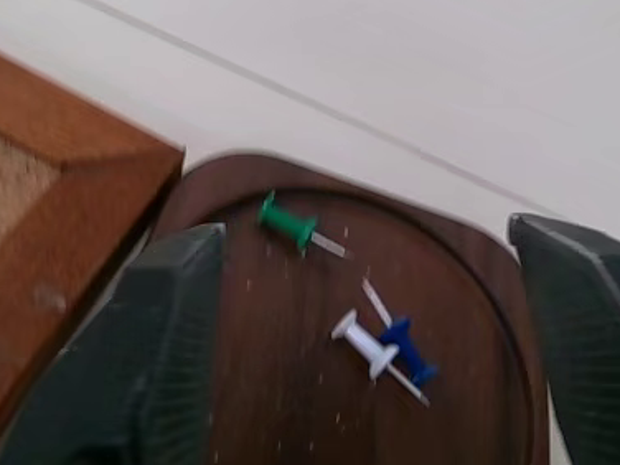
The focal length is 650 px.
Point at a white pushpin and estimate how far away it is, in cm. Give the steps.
Position in the image: (378, 355)
Opposite edges: (341, 319), (426, 405)
Size in the image = √((426 - 341)² + (405 - 319)²) = 121 px
Actual size ≈ 2.5 cm
Distance from the camera = focal length · actual size / size in the image = 650 · 2.5 / 121 = 13.4 cm
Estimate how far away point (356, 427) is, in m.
0.131
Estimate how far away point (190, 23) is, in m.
0.200
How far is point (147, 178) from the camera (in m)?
0.143
